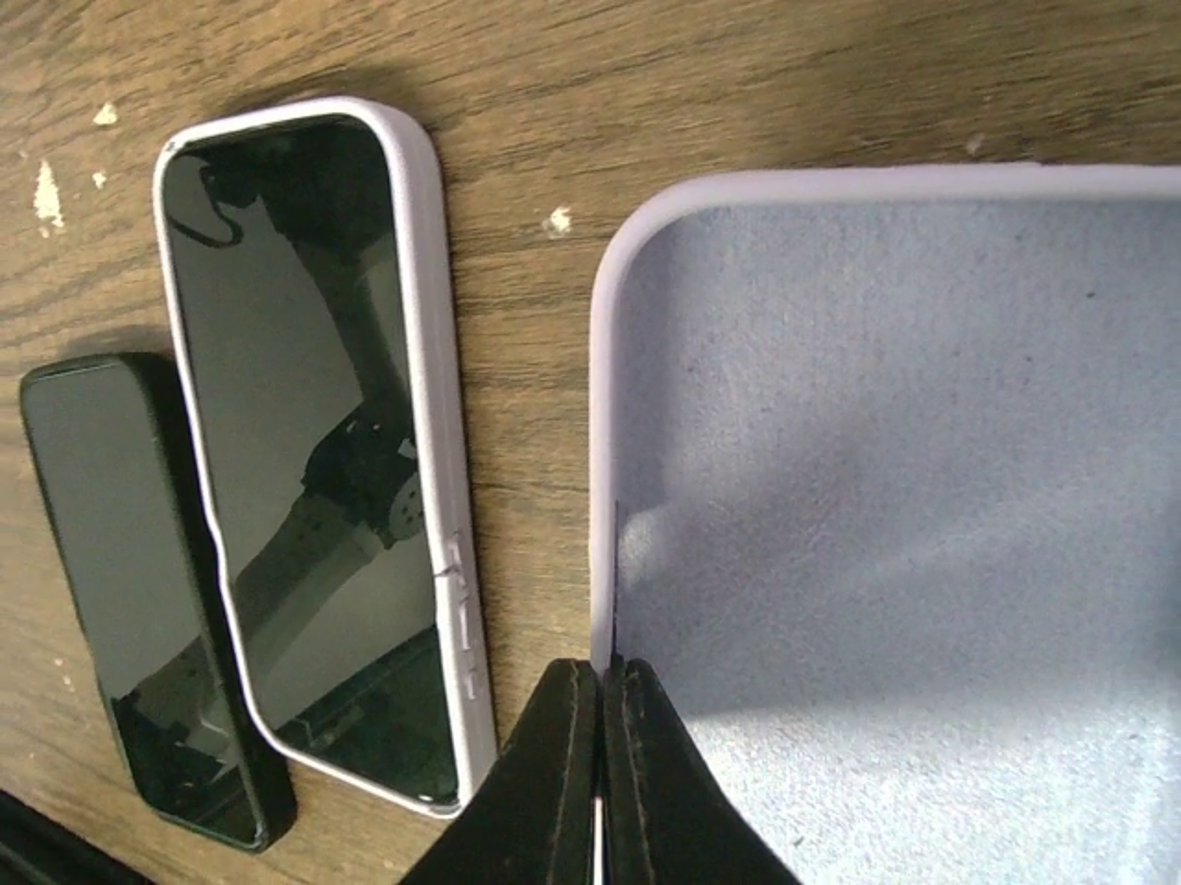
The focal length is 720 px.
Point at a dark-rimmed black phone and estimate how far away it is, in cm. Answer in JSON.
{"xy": [130, 590], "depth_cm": 21.3}
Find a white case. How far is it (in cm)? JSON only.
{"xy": [314, 424], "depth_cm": 15.1}
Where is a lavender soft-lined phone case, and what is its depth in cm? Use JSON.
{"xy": [886, 461], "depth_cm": 9.4}
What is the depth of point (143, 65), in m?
0.17
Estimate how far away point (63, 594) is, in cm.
26.6
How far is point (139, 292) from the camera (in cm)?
19.4
